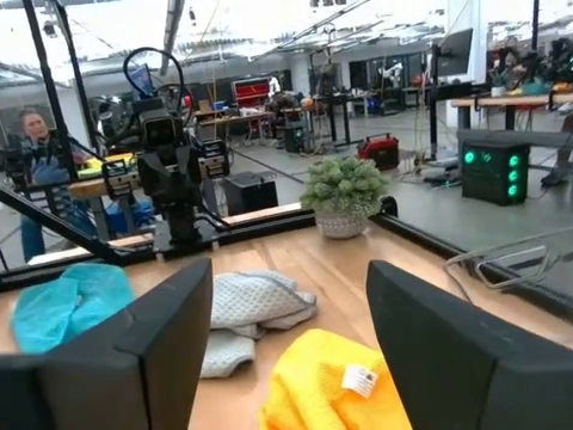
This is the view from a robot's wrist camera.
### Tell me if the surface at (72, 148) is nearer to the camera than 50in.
no

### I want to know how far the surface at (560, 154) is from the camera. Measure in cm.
Somewhere near 330.9cm.

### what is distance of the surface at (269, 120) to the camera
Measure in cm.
About 572.0cm from the camera.

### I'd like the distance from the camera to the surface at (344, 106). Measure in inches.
223.0in.

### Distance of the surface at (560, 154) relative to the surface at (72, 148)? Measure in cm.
Straight line: 365.5cm.

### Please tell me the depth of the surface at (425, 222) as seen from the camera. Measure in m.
Around 3.123m.

